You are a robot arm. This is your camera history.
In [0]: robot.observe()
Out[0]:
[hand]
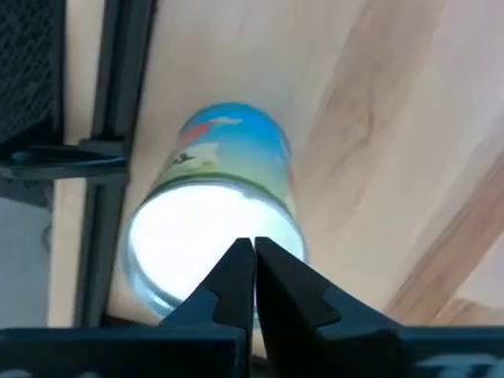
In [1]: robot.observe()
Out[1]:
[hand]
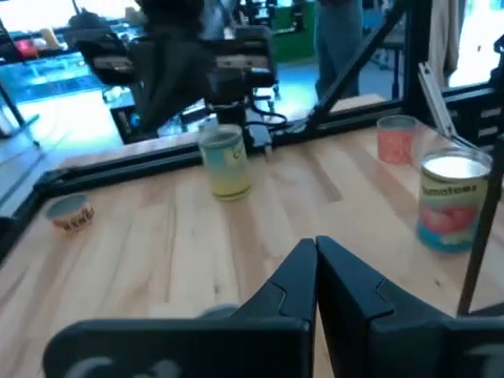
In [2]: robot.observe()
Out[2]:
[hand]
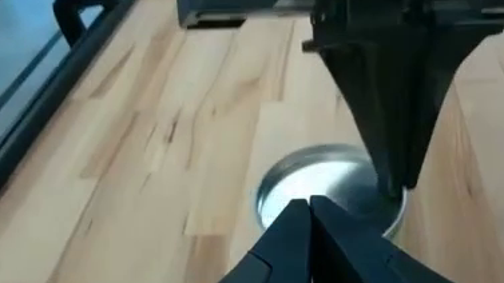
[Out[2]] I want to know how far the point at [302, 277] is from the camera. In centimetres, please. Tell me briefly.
7 centimetres or so.

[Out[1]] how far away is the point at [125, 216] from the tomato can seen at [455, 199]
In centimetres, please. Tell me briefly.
46 centimetres or so.

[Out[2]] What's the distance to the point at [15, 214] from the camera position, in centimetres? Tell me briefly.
37 centimetres.

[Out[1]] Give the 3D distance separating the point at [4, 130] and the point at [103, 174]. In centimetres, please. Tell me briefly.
375 centimetres

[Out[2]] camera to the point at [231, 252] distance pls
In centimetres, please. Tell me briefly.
Somewhere near 30 centimetres.

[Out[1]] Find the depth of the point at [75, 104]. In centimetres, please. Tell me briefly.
I'd say 435 centimetres.

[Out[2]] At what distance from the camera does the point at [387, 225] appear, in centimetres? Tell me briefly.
Its depth is about 18 centimetres.

